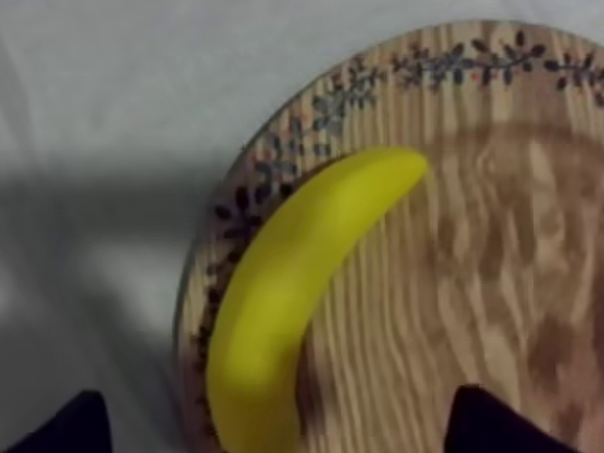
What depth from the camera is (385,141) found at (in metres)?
0.26

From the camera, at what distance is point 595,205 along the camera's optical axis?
27.0 cm

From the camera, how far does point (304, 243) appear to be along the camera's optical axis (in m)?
0.24

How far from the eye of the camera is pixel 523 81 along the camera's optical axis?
0.27 metres

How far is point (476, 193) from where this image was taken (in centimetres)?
26.4

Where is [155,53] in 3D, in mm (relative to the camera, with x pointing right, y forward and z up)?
(-69, 258, 83)

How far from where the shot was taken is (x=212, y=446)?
0.25 m

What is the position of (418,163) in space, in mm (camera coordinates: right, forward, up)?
(53, 256, 29)

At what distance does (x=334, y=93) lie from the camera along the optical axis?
0.26 metres

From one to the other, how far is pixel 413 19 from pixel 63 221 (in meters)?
0.20

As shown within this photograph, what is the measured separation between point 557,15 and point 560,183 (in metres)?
0.10

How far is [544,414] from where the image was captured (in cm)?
26.6

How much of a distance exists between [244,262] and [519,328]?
0.14 metres

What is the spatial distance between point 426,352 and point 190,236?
0.12 m

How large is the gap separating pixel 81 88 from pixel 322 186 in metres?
0.12

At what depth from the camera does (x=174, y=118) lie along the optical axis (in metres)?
0.26

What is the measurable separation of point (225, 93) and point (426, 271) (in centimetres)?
12.5

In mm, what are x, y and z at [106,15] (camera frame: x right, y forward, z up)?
(-95, 256, 105)
